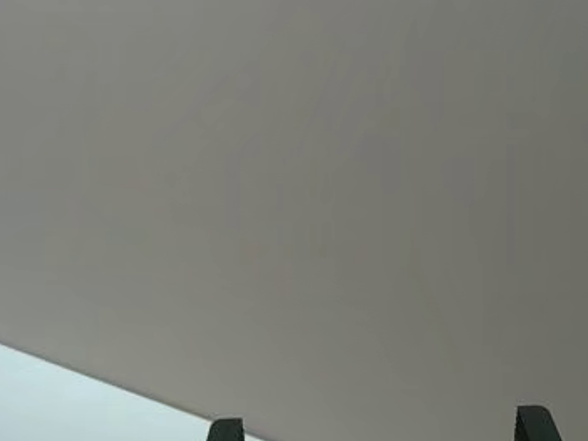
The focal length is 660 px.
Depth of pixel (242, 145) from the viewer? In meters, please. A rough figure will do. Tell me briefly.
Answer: Pixel (242, 145) appears at a camera distance of 0.49 m.
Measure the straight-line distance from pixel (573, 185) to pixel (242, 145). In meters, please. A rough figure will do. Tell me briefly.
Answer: Straight-line distance, pixel (573, 185) to pixel (242, 145): 0.23 m.
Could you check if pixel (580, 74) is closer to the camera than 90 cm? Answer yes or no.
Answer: yes
